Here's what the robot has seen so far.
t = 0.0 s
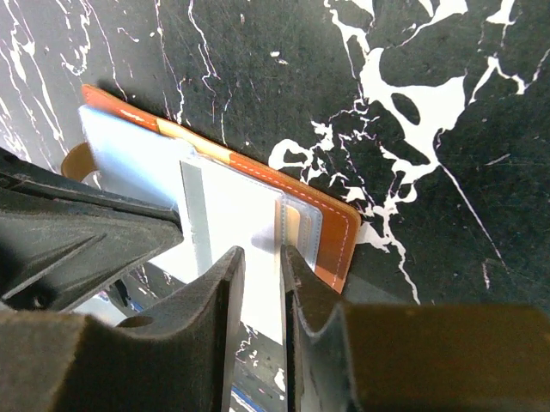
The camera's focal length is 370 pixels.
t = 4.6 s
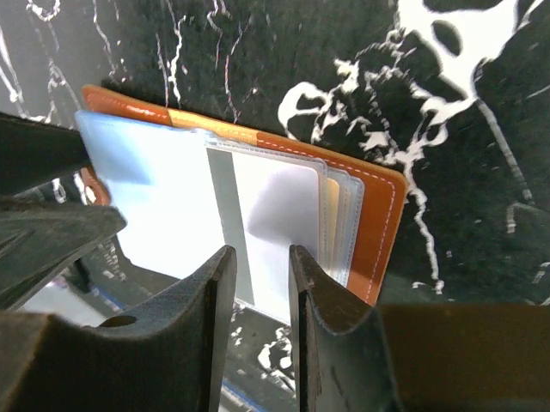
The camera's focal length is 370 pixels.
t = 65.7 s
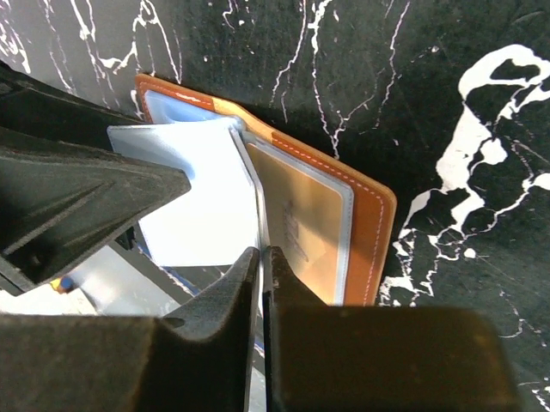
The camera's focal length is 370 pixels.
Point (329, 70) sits 13.2 centimetres from the camera.
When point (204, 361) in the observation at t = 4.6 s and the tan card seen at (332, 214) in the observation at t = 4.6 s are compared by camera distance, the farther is the tan card seen at (332, 214) in the observation at t = 4.6 s.
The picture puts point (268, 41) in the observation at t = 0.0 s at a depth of 11.2 centimetres.
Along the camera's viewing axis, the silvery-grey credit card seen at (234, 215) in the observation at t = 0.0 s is 16.6 centimetres out.
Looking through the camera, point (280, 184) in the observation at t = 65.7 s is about 17.6 centimetres away.
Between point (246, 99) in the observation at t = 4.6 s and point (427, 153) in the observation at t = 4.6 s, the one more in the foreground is point (427, 153) in the observation at t = 4.6 s.
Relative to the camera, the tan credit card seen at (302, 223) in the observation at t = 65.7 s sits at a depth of 18.1 centimetres.
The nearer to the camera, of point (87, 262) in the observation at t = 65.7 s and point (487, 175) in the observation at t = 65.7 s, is point (487, 175) in the observation at t = 65.7 s.
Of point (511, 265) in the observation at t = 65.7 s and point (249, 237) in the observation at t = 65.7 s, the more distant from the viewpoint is point (249, 237) in the observation at t = 65.7 s.
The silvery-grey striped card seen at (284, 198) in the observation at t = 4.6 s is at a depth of 14.4 centimetres.
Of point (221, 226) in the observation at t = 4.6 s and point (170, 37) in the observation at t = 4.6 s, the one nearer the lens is point (170, 37) in the observation at t = 4.6 s.
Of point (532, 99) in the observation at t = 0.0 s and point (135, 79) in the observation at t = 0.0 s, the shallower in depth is point (532, 99) in the observation at t = 0.0 s.
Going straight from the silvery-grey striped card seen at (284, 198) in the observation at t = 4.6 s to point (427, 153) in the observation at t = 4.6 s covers 5.5 centimetres.
